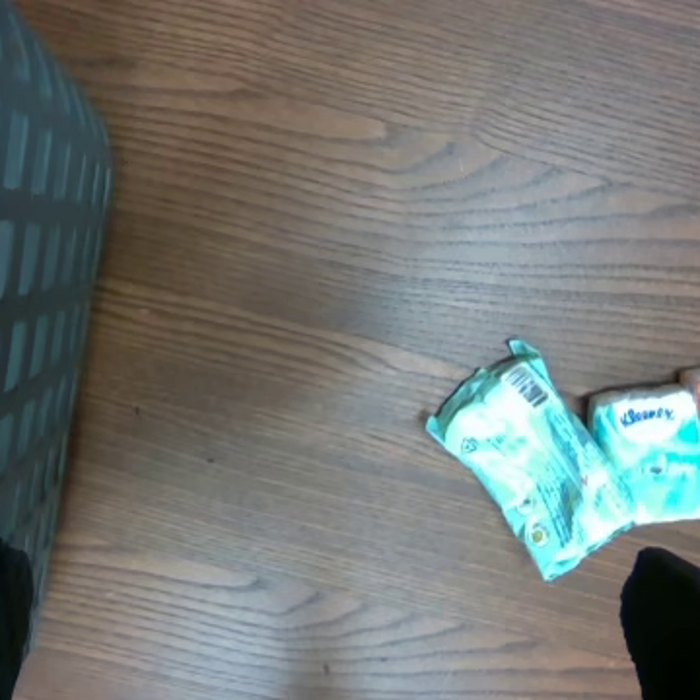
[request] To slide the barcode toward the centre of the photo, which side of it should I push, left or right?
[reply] right
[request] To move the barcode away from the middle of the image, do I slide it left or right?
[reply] right
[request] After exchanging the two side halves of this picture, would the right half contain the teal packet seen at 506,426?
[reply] no
